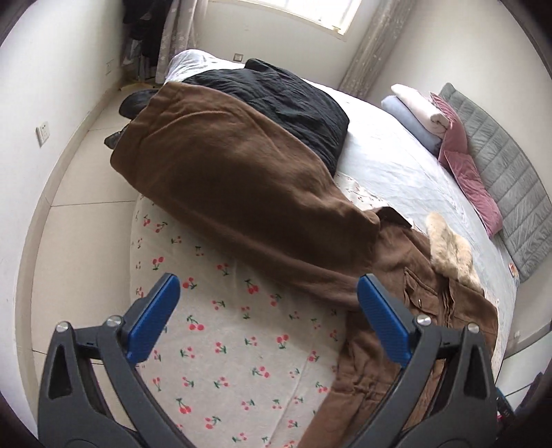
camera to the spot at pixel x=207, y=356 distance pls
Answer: Approximately 15.5 centimetres.
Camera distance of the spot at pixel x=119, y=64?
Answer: 107.6 centimetres or so.
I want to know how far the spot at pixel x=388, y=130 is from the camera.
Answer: About 95.5 centimetres from the camera.
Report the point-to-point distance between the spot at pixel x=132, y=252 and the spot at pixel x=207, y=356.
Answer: About 14.4 centimetres, straight-line.
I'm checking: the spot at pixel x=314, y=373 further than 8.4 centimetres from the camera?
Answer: Yes.
